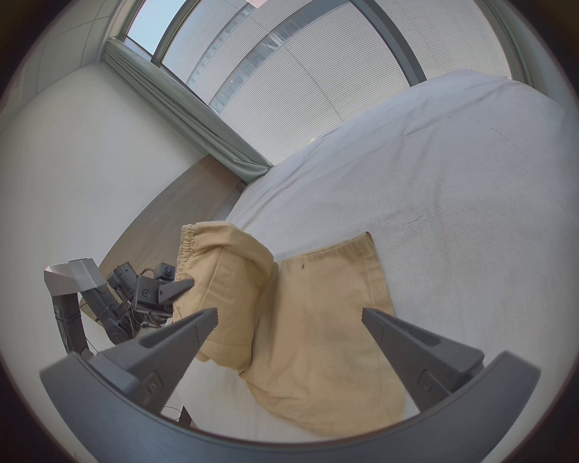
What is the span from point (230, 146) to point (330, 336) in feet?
4.50

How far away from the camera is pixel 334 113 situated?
929mm

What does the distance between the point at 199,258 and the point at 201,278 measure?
0.03 m

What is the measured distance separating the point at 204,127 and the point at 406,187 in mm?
1408

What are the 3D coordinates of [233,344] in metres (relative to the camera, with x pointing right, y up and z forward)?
(-0.078, -0.159, 0.186)

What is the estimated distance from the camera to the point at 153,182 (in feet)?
2.80

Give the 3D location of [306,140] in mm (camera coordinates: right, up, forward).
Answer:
(145, 715, 1101)

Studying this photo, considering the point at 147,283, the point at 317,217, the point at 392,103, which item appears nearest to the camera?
the point at 147,283

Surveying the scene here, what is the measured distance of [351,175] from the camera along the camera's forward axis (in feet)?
1.27

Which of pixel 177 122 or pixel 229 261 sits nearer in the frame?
pixel 229 261

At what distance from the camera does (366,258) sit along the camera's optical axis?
0.692ft

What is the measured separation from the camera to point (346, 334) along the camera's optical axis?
0.17 m

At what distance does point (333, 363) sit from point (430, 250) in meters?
0.19

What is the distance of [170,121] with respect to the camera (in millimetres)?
990

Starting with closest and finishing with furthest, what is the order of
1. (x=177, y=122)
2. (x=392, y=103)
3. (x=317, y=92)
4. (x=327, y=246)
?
(x=327, y=246) → (x=392, y=103) → (x=317, y=92) → (x=177, y=122)

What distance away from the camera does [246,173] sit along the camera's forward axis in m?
1.25

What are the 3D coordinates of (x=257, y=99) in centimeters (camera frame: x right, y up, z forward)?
(-22.3, 98.2, 92.9)

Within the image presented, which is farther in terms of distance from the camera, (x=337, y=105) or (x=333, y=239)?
(x=337, y=105)

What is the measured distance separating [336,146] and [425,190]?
51.6cm

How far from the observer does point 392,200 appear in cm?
24.6

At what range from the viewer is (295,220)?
1.428 ft

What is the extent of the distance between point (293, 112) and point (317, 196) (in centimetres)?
93.8

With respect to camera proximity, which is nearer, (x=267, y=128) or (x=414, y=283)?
(x=414, y=283)
